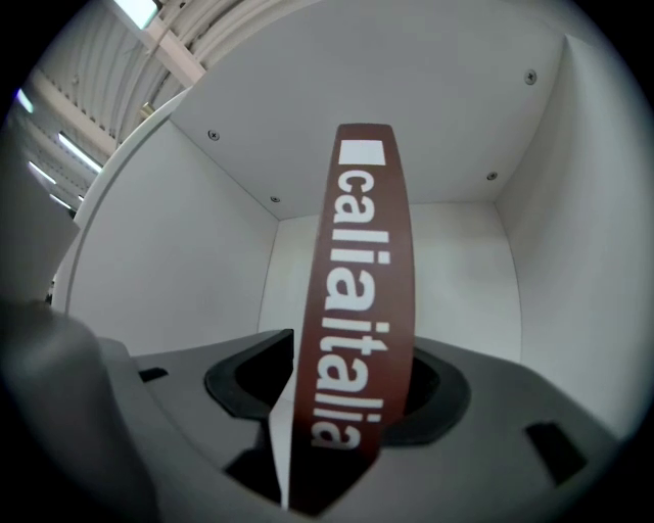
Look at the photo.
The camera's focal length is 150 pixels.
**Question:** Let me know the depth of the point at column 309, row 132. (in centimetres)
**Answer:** It's about 12.7 centimetres away.

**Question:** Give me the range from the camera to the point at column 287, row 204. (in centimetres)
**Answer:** Roughly 23.7 centimetres.

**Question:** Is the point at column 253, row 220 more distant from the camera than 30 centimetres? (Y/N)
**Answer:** N

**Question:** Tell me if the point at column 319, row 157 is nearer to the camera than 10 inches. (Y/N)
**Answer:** Y

